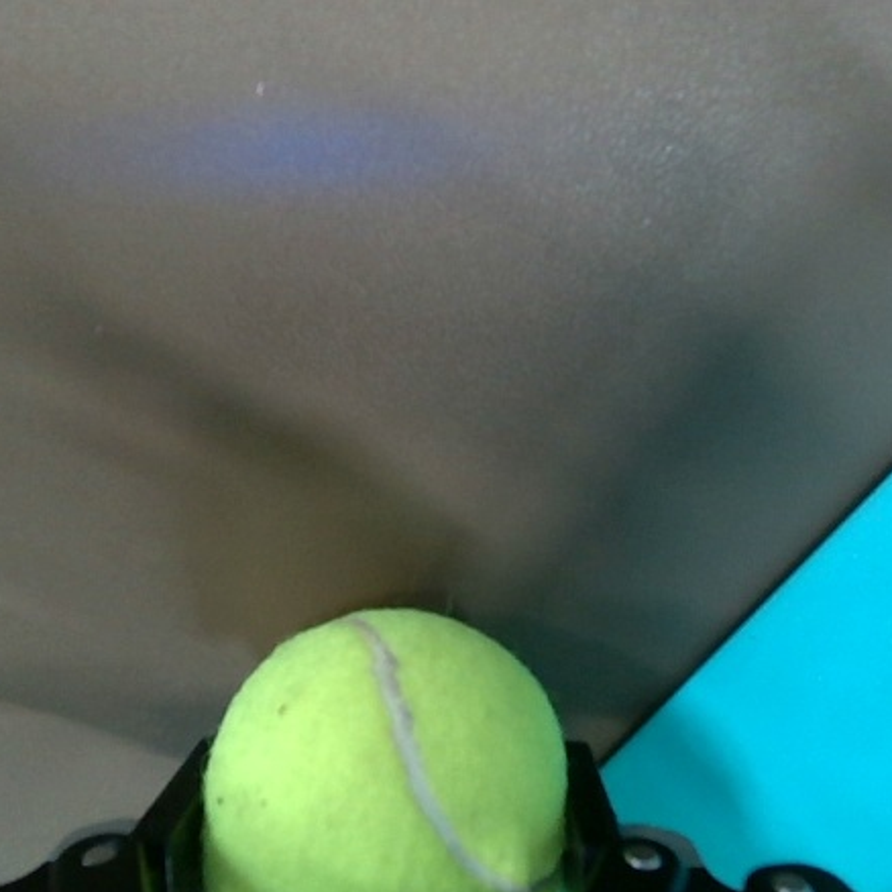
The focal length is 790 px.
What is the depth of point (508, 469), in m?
0.14
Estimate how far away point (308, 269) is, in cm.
11.8
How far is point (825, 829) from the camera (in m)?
0.14
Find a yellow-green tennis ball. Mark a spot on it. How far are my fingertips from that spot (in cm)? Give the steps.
Where the fingertips would meet: at (399, 778), depth ~ 16.4 cm
Yellow-green tennis ball: at (385, 785), depth ~ 11.5 cm
Forward = object depth - fingertip depth = 11.5 - 16.4 = -4.9 cm
Right of the fingertips ~ 0.1 cm
Down from the fingertips ~ -1.7 cm
Straight-line distance = sqrt(forward**2 + right**2 + down**2) = sqrt((-4.9)**2 + 0.1**2 + (-1.7)**2) = 5.2 cm
